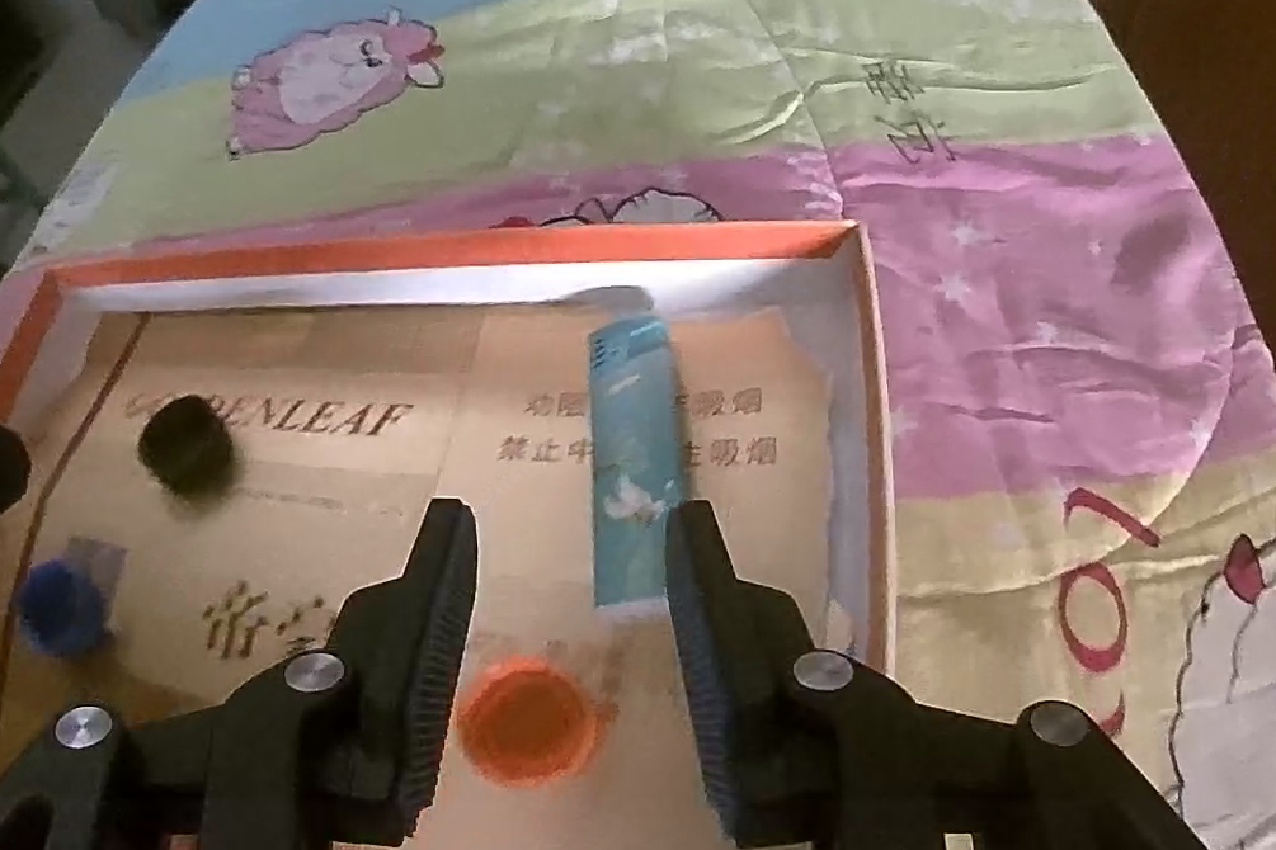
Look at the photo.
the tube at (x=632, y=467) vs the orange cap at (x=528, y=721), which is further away The tube.
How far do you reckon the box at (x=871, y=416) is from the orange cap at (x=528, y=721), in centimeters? 10.2 cm.
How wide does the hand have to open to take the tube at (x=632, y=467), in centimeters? 2.4 cm.
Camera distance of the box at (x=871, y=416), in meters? 0.167 m.
